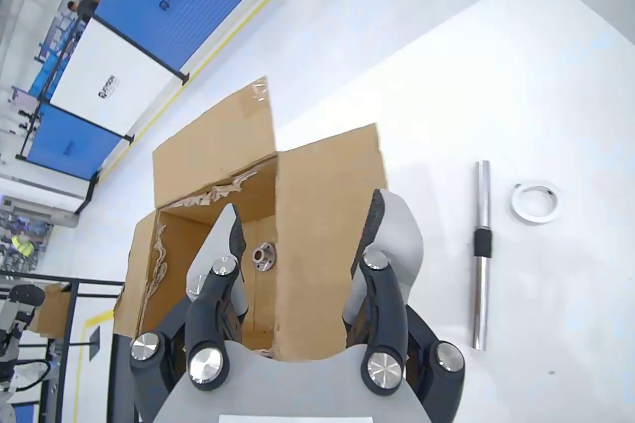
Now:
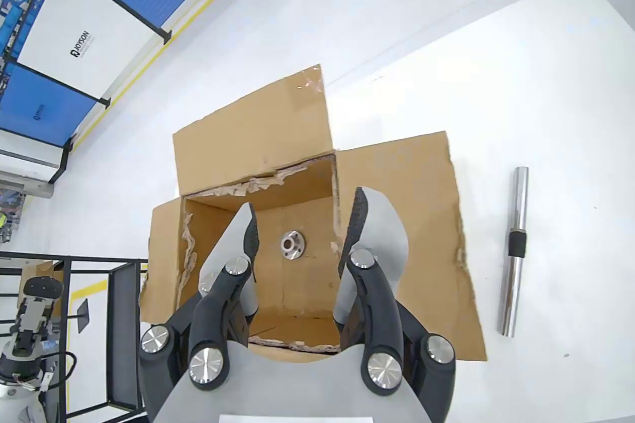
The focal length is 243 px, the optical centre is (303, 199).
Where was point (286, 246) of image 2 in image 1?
[257, 257]
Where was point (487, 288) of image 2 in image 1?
[454, 294]
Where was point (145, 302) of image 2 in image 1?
[119, 314]
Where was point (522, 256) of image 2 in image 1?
[488, 256]
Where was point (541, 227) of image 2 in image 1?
[508, 225]
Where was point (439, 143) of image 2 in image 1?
[369, 136]
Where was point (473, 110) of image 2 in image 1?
[432, 111]
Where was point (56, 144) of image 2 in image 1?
[83, 177]
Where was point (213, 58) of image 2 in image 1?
[224, 94]
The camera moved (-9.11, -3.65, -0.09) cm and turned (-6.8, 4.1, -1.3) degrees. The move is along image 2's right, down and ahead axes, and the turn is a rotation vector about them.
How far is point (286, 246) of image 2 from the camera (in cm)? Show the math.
In image 1: (257, 257)
Lens distortion: small
Corrected for the turn = (257, 257) rotated by (6.8, -4.1, 1.3) degrees = (239, 227)
Disparity in x = 239 − 286 = -47 px
Pixels from centre = 239 − 303 = -64 px
Depth = (focal length × move right − pixels from centre × move ahead) ÷ disparity = (243 × (-9.11) − (-64) × (-0.09)) ÷ (-47) = (-2213.73 − 5.76) ÷ (-47) = -2219.49 ÷ (-47) = 47.2 cm
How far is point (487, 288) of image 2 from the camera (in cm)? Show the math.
In image 1: (454, 294)
Lens distortion: too large to triangulate
Depth by eye ≈ 31.5 cm
